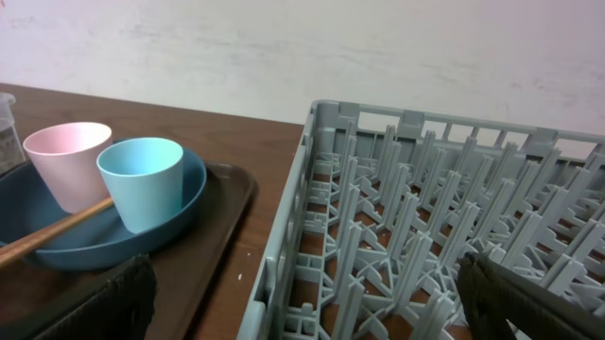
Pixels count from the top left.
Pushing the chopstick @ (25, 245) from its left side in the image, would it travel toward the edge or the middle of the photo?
the middle
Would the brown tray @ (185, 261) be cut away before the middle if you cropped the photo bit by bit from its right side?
no
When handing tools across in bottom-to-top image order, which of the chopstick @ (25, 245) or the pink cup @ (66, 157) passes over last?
the pink cup
